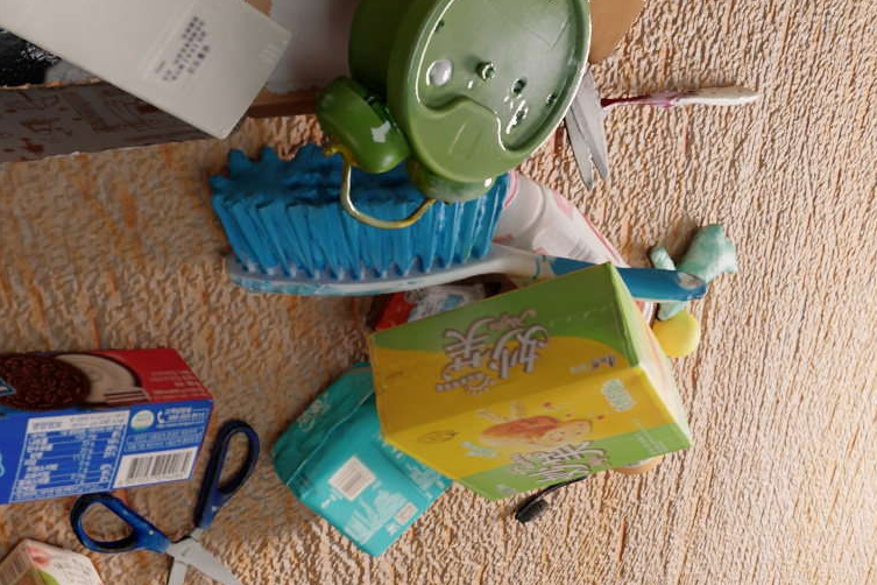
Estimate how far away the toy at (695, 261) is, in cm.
86.8
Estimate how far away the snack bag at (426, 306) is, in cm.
70.4
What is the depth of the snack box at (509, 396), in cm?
69.4
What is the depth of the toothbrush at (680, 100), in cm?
76.4
